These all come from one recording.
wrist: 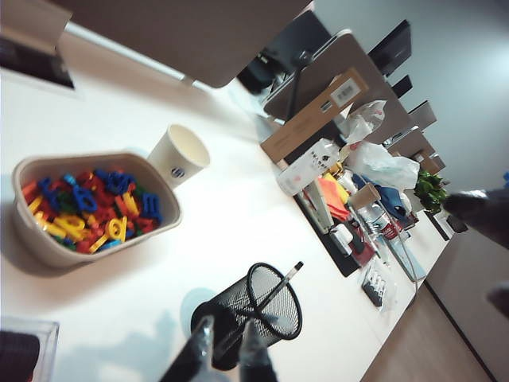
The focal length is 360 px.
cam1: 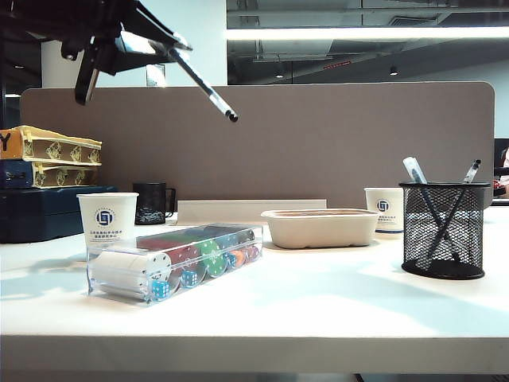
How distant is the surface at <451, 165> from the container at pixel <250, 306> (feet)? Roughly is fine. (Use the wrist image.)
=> 13 feet
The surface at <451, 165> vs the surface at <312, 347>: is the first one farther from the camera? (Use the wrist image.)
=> yep
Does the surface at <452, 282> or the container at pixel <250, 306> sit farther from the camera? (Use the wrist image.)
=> the surface at <452, 282>
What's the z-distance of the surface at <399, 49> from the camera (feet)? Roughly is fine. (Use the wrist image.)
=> 5 feet
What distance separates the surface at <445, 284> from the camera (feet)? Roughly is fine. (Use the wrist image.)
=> 15 feet
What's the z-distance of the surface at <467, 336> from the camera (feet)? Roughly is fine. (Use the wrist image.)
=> 15 feet
